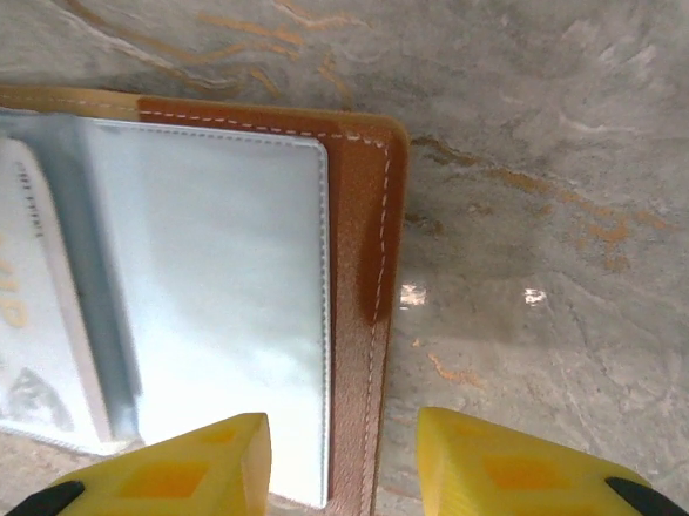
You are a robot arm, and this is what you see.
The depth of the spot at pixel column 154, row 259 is 106 mm.
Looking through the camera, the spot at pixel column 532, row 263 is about 100 mm away.
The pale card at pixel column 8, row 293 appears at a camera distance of 115 mm.
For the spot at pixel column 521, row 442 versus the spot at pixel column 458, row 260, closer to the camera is the spot at pixel column 521, row 442.
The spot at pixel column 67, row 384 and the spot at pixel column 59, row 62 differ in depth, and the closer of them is the spot at pixel column 59, row 62.
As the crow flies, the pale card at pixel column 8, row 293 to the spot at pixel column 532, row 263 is 128 mm.
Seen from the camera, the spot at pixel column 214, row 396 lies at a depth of 119 mm.
